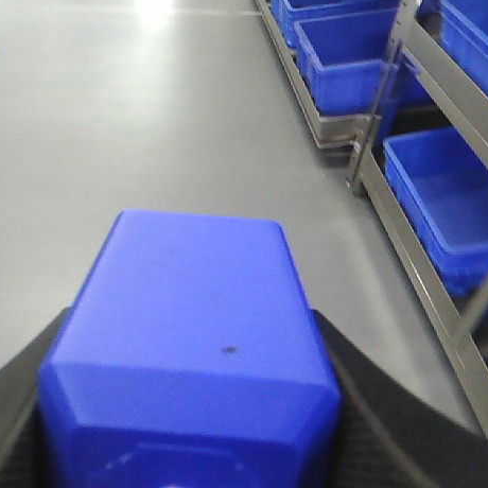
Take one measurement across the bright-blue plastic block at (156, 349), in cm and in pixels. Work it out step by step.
Actual size ≈ 4.6 cm
Edges: (52, 349), (323, 349)
Size in the image = 323 - 52 = 271 px
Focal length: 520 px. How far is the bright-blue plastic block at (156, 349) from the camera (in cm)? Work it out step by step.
Depth = focal length * actual size / size in the image = 520 * 4.6 / 271 = 8.8 cm
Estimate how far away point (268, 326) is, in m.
0.10
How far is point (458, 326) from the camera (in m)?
1.14
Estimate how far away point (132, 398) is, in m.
0.08
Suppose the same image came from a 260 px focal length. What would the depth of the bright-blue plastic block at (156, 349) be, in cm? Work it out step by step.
Depth = focal length * actual size / size in the image = 260 * 4.6 / 271 = 4.4 cm
